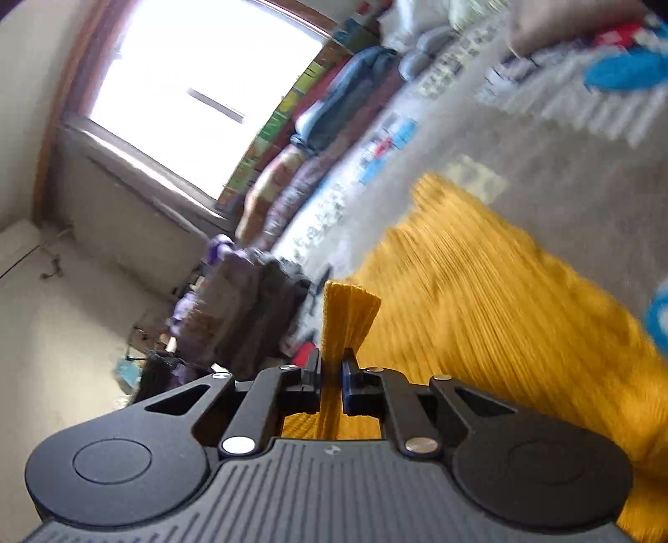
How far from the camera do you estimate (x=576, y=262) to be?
145 millimetres

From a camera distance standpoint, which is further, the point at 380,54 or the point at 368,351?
the point at 380,54

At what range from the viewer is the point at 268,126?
1.537 meters

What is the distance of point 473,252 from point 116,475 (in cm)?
20.7

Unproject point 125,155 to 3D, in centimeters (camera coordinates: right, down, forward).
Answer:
(-130.6, -80.5, 154.1)

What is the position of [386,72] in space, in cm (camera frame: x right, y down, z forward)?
(21.9, -82.4, 101.0)

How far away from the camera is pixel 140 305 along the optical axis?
6.678 feet

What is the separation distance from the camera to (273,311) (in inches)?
22.58

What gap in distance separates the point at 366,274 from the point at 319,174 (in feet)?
3.152

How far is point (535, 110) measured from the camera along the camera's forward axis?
238mm

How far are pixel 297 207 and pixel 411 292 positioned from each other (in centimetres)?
109.9

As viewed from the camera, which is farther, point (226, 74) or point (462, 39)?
point (226, 74)

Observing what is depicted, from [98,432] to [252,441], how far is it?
0.119 ft

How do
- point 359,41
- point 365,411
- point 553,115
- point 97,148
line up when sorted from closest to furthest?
point 365,411 < point 553,115 < point 359,41 < point 97,148

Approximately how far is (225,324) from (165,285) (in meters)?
1.930

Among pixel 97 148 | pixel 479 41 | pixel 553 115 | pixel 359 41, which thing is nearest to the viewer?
pixel 553 115

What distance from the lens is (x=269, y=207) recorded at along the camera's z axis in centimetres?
143.0

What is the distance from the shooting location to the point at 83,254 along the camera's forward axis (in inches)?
75.84

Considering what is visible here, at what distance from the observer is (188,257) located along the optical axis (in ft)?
6.521

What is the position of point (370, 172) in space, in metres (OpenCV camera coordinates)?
(0.089, -0.243, 0.656)

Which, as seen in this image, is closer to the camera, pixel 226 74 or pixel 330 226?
pixel 330 226

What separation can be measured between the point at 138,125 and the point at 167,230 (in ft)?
2.520

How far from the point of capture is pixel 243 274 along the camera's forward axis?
516 millimetres
